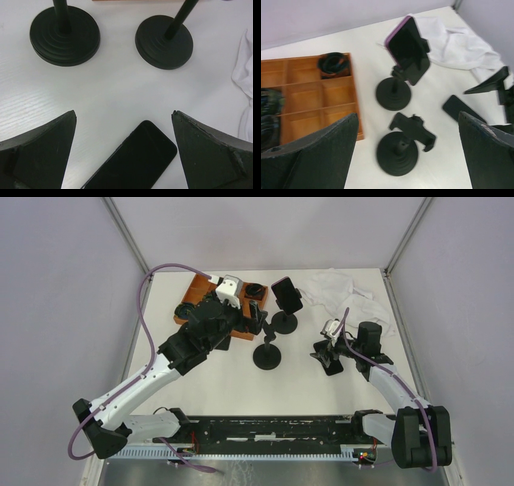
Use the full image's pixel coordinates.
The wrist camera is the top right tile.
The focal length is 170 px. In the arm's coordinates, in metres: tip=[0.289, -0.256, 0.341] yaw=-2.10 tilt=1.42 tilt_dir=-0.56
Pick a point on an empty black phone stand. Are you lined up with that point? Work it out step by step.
Empty black phone stand: at (404, 145)
Going straight down, the gripper lands at: (387, 167)
Error right in the picture ≈ 0.025 m
Error up in the picture ≈ 0.024 m
Picture right, in the arm's axes = (cos(yaw), sin(yaw)) = (cos(-2.10), sin(-2.10)) = (-0.505, -0.863)
Picture up, in the arm's axes = (-sin(yaw), cos(yaw)) = (0.863, -0.505)
Move = error right × picture right + error up × picture up = 0.025 × (-0.505, -0.863) + 0.024 × (0.863, -0.505) = (0.008, -0.034) m
New position = tip + move = (0.289, -0.256) + (0.008, -0.034) = (0.297, -0.290) m
Distance to move = √(0.008² + (-0.034)²) = 0.035 m
Lined up (within 0.02 m)? 0.035 ≥ 0.02, so no
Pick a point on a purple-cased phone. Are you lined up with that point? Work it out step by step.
Purple-cased phone: at (408, 47)
Going straight down, the gripper lands at: (387, 167)
Error right in the picture ≈ 0.014 m
Error up in the picture ≈ 0.172 m
Picture right, in the arm's axes = (cos(yaw), sin(yaw)) = (cos(-2.10), sin(-2.10)) = (-0.505, -0.863)
Picture up, in the arm's axes = (-sin(yaw), cos(yaw)) = (0.863, -0.505)
Move = error right × picture right + error up × picture up = 0.014 × (-0.505, -0.863) + 0.172 × (0.863, -0.505) = (0.141, -0.099) m
New position = tip + move = (0.289, -0.256) + (0.141, -0.099) = (0.430, -0.355) m
Distance to move = √(0.141² + (-0.099)²) = 0.172 m
Lined up (within 0.02 m)? 0.172 ≥ 0.02, so no
